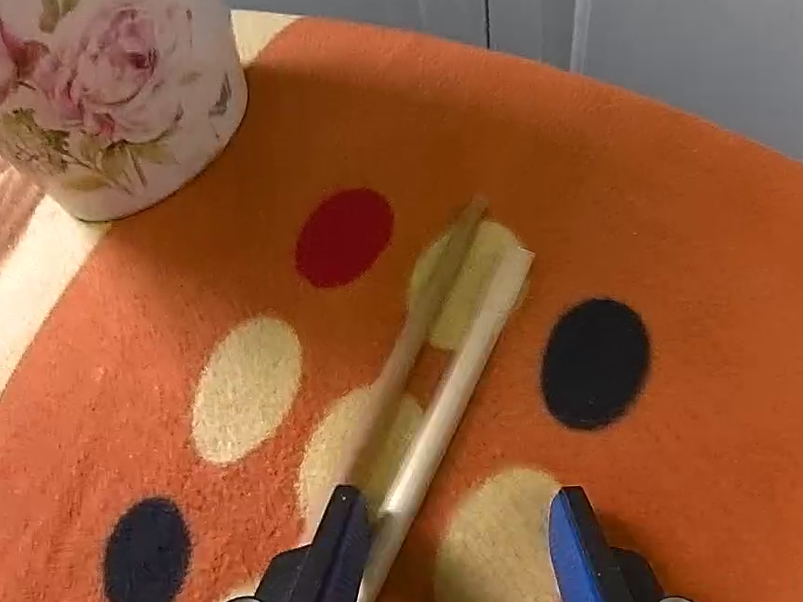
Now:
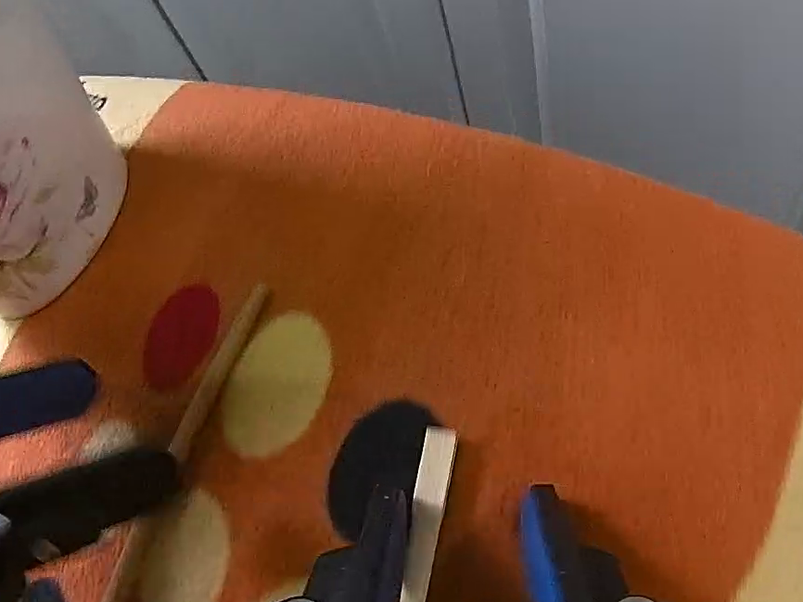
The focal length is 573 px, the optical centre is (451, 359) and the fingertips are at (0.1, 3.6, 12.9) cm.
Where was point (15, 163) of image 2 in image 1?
[173, 32]
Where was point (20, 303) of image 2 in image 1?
[120, 200]
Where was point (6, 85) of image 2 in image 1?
out of view
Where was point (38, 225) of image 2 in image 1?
[173, 110]
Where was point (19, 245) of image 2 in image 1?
[149, 126]
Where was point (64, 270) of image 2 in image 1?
[181, 168]
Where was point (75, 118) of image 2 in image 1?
[221, 13]
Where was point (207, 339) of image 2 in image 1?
[379, 239]
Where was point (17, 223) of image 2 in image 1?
[156, 99]
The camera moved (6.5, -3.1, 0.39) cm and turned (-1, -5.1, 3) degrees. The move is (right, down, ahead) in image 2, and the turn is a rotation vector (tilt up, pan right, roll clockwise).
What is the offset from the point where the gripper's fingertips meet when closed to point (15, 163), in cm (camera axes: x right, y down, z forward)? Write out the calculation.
Same point in image 1: (173, 32)
Lens distortion: too large to triangulate
Estimated depth ≈ 13.7 cm
Right of the camera ≈ -14.1 cm
Down from the camera ≈ -6.3 cm
From the fingertips = (right, down, depth) − fingertips = (-14.1, -6.3, 13.7) − (0.1, 3.6, 12.9) = (-14.2, -9.9, 0.8) cm
Between the fingers? no
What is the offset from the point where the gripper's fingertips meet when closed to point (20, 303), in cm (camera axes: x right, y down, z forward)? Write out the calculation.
Same point in image 1: (120, 200)
Lens distortion: too large to triangulate
Estimated depth ≈ 17.6 cm
Right of the camera ≈ -16.8 cm
Down from the camera ≈ -2.2 cm
From the fingertips = (right, down, depth) − fingertips = (-16.8, -2.2, 17.6) − (0.1, 3.6, 12.9) = (-16.9, -5.8, 4.7) cm
Between the fingers? no
